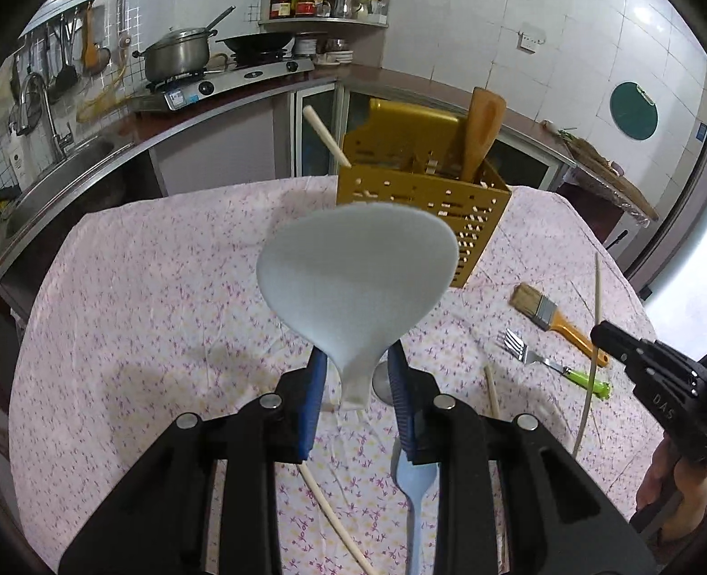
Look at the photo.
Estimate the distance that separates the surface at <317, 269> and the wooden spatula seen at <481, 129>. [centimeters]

I'd say 23.4 centimeters.

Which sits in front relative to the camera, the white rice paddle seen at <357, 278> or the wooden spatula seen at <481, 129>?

The closer one is the white rice paddle.

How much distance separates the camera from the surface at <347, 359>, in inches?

4.7 inches, roughly.

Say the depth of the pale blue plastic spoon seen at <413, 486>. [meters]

Roughly 0.172 meters from the viewpoint.

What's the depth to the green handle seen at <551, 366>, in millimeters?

Estimated at 244 millimeters.

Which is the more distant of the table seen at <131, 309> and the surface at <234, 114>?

The farther one is the surface at <234, 114>.

